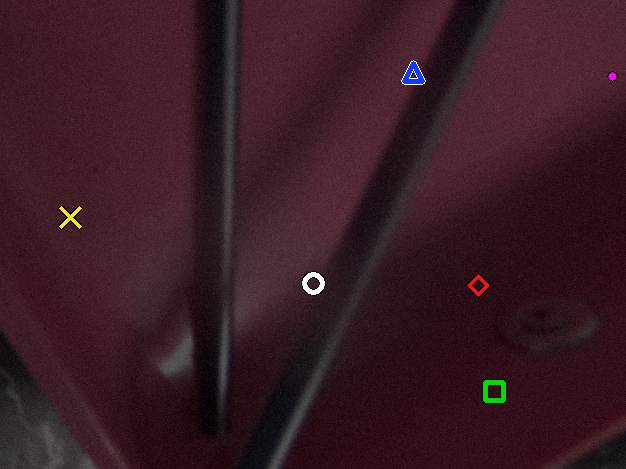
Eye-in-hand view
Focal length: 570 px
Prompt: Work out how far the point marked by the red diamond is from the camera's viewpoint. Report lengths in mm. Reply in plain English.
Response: About 145 millimetres from the camera.

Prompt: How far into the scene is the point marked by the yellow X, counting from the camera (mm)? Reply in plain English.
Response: The camera is 102 millimetres from the point marked by the yellow X.

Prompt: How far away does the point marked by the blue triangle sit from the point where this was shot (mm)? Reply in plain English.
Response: About 131 millimetres.

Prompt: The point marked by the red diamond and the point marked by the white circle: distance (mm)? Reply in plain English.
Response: About 37 millimetres apart.

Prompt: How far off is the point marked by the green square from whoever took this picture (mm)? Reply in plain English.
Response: Approximately 123 millimetres.

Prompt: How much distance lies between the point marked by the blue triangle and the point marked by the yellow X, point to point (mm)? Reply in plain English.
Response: 73 millimetres or so.

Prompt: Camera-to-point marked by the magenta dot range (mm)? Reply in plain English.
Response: Maybe 148 millimetres.

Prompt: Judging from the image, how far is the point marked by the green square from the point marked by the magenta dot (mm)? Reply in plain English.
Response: That's roughly 66 millimetres.

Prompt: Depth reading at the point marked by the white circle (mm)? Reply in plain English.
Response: I'd say 129 millimetres.

